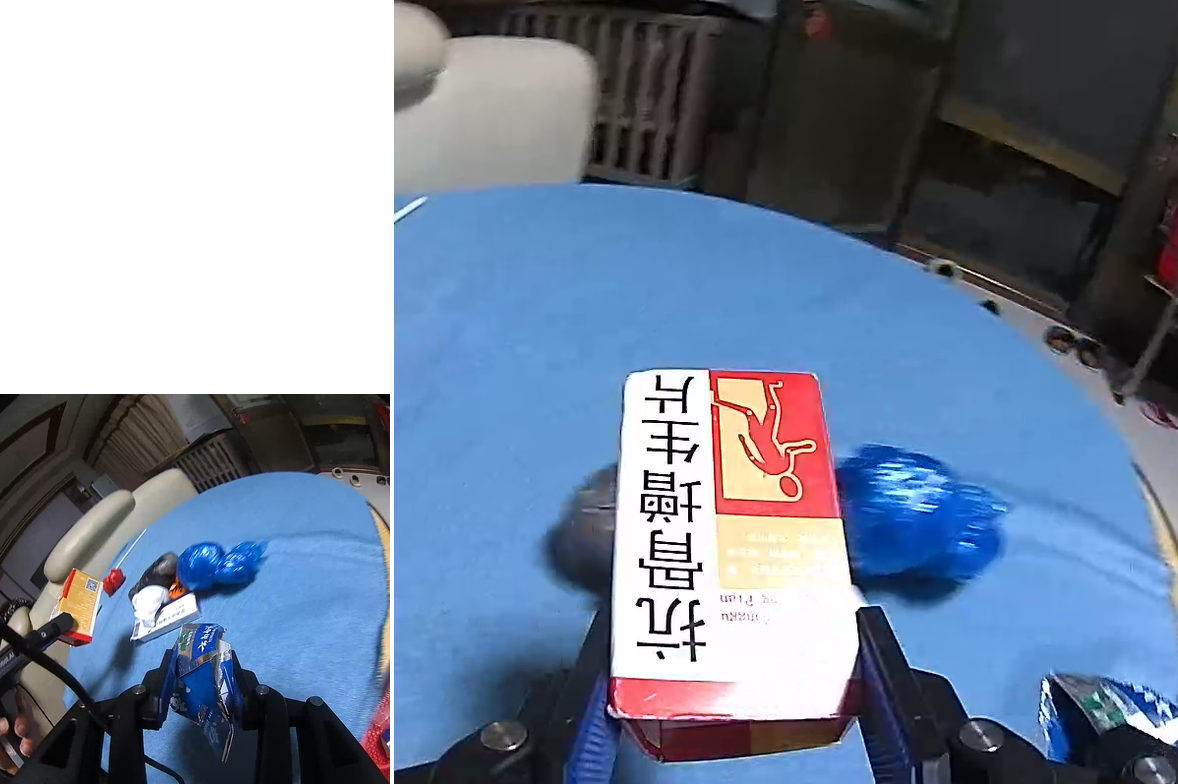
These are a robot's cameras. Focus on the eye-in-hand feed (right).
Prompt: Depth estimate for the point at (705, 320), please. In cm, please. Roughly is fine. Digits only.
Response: 48

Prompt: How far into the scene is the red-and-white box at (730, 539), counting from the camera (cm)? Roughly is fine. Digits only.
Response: 11

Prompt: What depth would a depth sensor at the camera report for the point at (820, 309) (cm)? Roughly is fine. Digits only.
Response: 55

